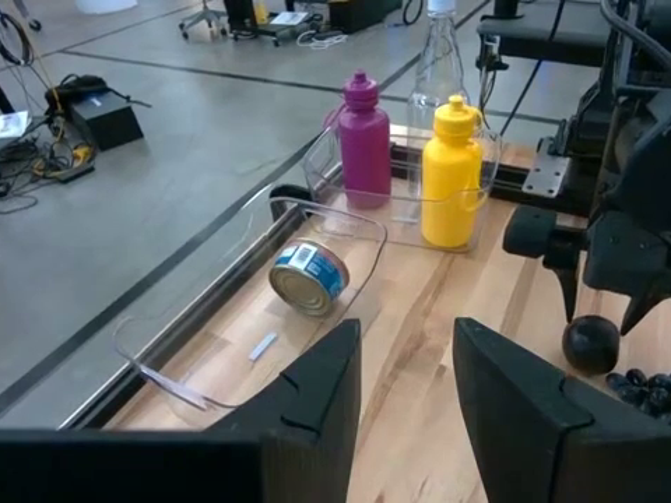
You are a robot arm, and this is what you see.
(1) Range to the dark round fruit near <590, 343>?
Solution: Approximately 0.432 m.
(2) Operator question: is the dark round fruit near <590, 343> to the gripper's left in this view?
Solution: Nope.
